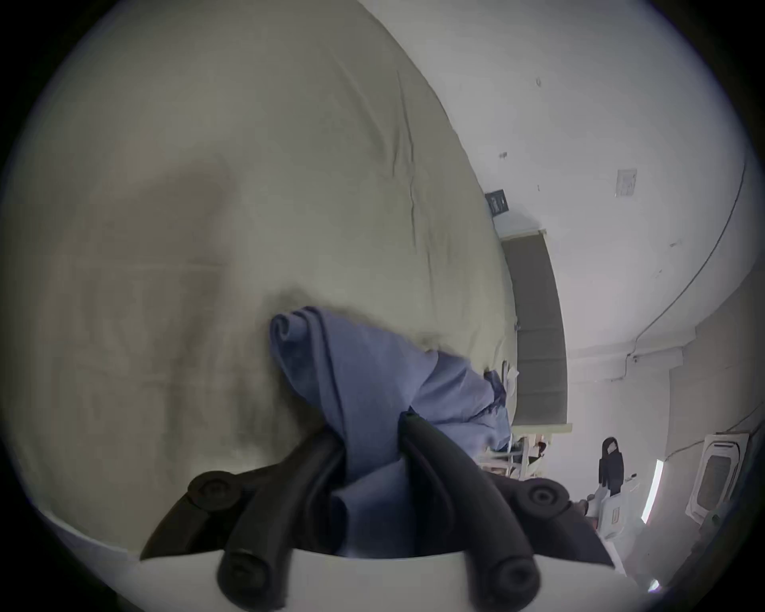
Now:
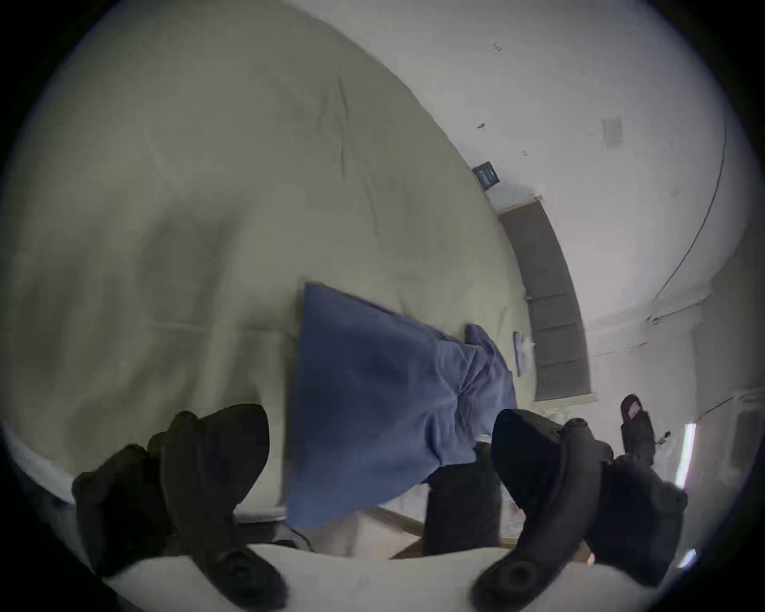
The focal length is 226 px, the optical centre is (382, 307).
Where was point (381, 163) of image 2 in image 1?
[434, 213]
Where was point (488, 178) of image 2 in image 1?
[498, 205]
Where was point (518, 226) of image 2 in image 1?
[518, 256]
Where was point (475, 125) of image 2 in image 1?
[497, 152]
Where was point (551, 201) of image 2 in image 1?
[554, 236]
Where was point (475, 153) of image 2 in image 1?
[491, 180]
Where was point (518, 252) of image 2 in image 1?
[515, 282]
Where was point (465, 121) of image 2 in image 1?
[488, 149]
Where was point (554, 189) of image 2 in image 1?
[559, 225]
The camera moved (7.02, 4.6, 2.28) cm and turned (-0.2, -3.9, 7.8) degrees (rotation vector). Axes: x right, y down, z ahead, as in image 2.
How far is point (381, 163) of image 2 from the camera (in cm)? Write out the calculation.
Match in image 1: (434, 213)
Lens distortion: too large to triangulate
Depth ≈ 24.5 cm
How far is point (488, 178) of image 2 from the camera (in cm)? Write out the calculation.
Match in image 1: (498, 205)
Lens distortion: too large to triangulate
Depth ≈ 109.5 cm
